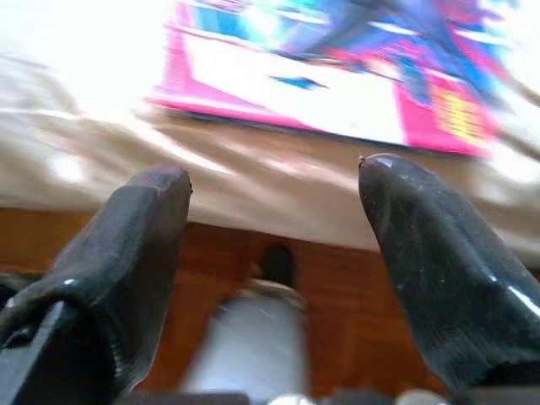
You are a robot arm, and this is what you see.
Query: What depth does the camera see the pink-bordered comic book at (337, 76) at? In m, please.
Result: Approximately 0.211 m.
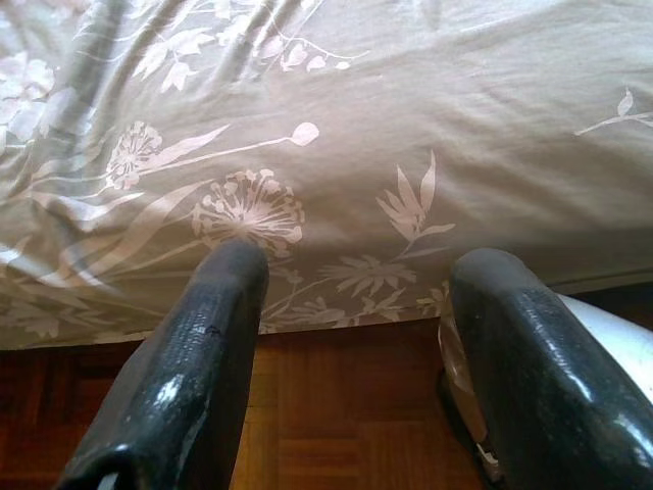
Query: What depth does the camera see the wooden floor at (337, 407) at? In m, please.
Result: Approximately 0.662 m.
